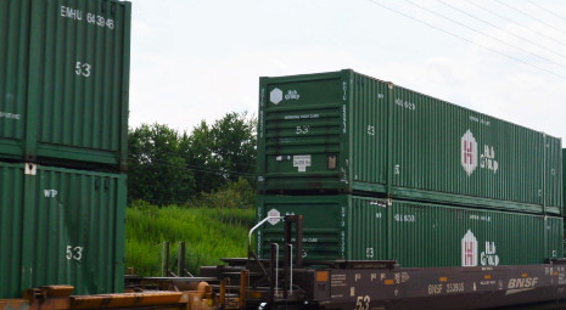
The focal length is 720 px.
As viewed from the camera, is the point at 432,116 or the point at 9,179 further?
the point at 432,116

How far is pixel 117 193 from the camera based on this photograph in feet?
32.4

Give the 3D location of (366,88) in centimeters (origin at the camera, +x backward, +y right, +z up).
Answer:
(-1376, 160, 125)

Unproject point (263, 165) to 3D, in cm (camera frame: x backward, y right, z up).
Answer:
(-1436, -38, -23)

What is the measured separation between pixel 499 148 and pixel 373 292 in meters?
6.55

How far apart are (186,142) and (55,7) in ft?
165

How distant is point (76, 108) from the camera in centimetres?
961

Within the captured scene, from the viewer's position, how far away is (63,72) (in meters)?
9.57

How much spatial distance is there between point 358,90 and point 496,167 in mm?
5748

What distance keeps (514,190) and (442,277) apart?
14.5 ft

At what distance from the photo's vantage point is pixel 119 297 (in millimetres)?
9253

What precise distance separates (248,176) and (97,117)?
49.1 metres

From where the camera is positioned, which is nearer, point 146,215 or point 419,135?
point 419,135

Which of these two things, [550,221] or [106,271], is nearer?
[106,271]

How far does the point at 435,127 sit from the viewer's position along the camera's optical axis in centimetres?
1563

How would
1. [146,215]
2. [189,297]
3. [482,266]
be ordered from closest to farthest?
[189,297], [482,266], [146,215]

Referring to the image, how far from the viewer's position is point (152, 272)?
2263 cm

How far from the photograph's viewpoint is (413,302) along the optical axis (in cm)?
1410

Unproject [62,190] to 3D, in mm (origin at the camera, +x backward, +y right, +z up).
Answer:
(-9262, -2796, -460)

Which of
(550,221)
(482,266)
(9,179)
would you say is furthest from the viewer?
(550,221)

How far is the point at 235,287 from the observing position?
1206 cm

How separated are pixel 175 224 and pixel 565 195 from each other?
45.8ft

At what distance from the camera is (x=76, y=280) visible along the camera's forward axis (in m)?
9.27
